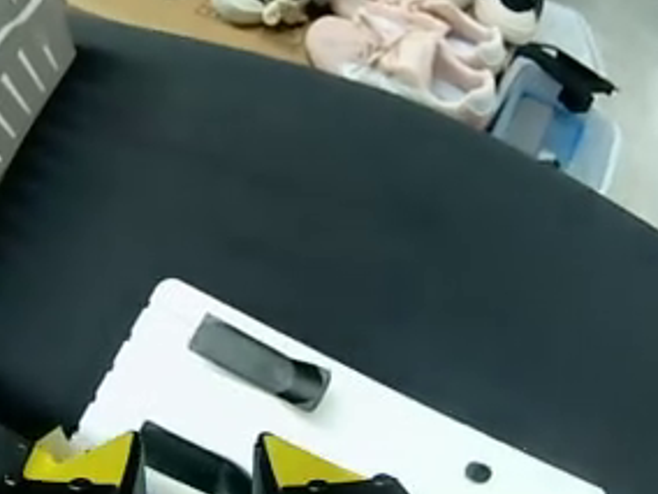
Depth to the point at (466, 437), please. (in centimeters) 24.2 cm.
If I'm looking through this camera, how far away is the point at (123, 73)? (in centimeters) 31.1 cm.
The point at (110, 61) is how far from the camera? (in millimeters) 314 mm.
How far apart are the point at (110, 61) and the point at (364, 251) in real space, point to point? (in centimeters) 22.8 cm.
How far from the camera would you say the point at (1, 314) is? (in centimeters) 24.7 cm.
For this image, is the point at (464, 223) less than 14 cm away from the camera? No.
